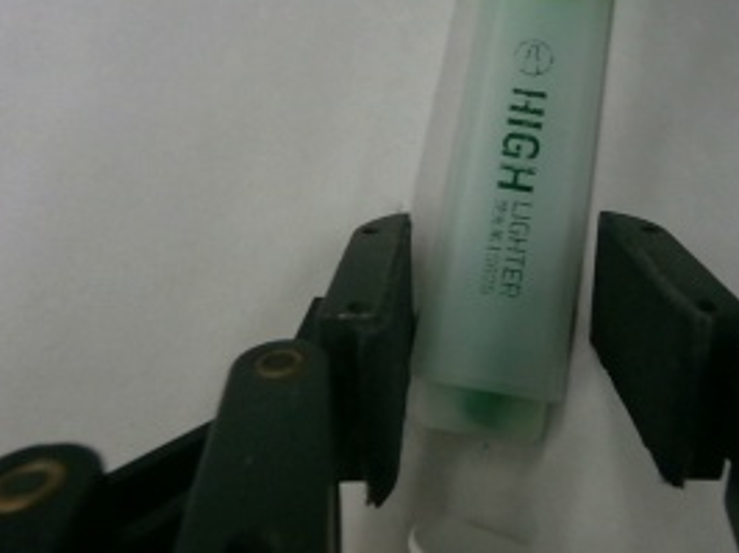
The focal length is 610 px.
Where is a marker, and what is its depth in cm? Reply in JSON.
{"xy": [501, 282], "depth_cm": 9.8}
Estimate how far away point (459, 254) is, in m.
0.100
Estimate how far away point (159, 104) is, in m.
0.121
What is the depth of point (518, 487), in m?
0.106
